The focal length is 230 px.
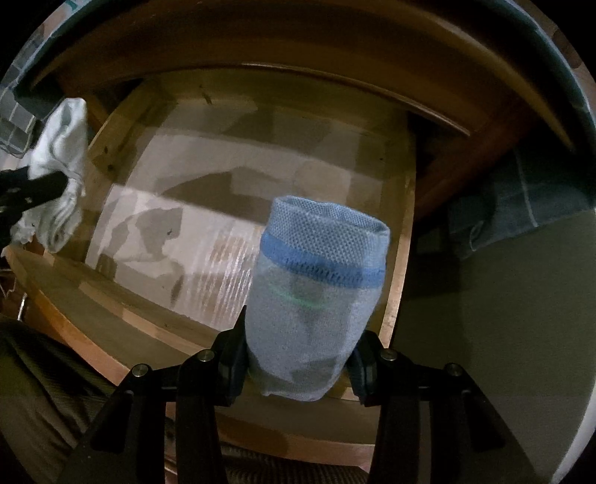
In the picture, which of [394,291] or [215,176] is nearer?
[394,291]

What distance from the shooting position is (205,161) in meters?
0.239

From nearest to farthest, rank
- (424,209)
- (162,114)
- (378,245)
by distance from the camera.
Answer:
(378,245) → (424,209) → (162,114)

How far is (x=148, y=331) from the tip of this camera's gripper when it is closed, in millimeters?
110

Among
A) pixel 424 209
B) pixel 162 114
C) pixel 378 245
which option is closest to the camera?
pixel 378 245

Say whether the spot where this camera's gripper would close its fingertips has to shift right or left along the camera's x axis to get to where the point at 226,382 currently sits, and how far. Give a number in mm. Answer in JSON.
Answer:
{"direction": "left", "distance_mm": 26}

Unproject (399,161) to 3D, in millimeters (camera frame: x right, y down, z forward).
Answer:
(99, -88, 195)

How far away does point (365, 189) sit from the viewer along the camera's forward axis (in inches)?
9.45

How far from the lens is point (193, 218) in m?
0.223

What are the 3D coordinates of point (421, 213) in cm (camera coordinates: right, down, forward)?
(13.0, -4.1, 21.3)

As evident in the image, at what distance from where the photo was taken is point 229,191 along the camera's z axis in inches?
9.11

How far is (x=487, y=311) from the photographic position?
6.68 inches

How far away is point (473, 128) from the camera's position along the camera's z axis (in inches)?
3.90

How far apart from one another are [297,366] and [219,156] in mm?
241

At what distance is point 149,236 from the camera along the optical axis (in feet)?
0.710

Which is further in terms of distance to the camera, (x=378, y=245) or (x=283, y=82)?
(x=283, y=82)

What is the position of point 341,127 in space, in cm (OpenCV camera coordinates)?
(5.5, -15.8, 25.7)

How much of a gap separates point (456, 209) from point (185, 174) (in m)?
0.289

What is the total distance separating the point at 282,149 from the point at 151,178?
166 mm

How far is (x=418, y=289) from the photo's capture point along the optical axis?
0.275 metres

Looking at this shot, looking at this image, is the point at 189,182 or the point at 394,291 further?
the point at 189,182

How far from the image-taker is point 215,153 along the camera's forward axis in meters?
0.241

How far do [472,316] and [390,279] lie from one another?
0.136m

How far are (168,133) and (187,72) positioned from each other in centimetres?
8.9

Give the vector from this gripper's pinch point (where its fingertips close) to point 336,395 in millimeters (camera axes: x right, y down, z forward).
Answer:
(25, 59, 1)

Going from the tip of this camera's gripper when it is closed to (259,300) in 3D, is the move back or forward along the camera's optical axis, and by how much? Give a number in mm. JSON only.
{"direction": "back", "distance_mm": 50}

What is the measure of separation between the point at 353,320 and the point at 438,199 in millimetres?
169
